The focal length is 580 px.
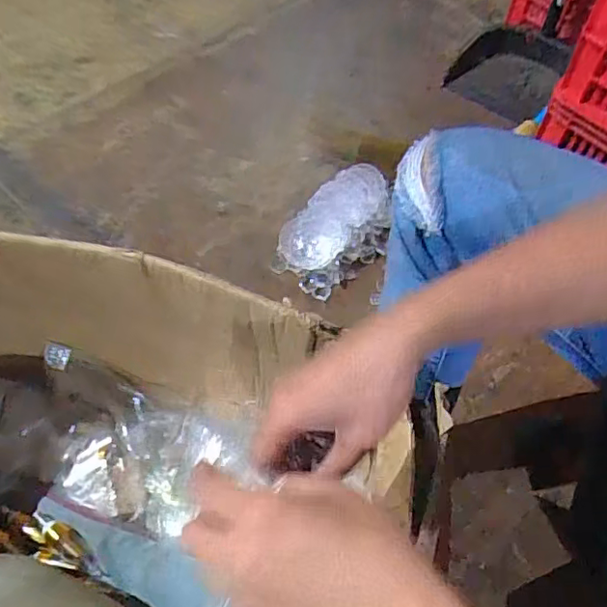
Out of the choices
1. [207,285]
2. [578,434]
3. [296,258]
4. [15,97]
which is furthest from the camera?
[15,97]

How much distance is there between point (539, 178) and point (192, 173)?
87.0 centimetres

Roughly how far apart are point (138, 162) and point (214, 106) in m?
0.261

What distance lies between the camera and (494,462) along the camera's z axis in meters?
0.895

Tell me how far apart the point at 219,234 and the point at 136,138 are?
1.024 ft

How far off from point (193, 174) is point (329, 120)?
0.336 m

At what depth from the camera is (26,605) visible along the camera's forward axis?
0.537m

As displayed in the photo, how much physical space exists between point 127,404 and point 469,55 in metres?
1.232

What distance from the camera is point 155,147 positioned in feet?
4.198

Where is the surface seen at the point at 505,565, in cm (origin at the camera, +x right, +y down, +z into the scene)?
(30.2, 39.3, 81.3)

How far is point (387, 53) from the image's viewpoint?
149.6cm

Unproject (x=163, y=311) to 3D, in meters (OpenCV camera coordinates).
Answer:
(-0.166, 0.013, 0.691)

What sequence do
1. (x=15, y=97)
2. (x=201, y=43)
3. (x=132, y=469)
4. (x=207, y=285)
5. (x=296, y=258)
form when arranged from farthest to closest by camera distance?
(x=201, y=43) > (x=15, y=97) > (x=296, y=258) > (x=132, y=469) > (x=207, y=285)

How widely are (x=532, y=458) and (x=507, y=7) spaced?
134.5 cm

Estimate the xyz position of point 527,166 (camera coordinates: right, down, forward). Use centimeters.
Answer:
(19.3, -11.5, 51.0)

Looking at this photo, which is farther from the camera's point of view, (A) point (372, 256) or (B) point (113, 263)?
(A) point (372, 256)

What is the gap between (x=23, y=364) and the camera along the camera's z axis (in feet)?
2.805

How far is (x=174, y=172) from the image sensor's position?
123.4 centimetres

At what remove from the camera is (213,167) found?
4.110ft

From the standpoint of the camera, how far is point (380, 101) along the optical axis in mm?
1431

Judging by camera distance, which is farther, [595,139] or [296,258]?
[296,258]

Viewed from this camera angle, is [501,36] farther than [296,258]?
Yes

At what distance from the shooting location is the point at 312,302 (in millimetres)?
1090
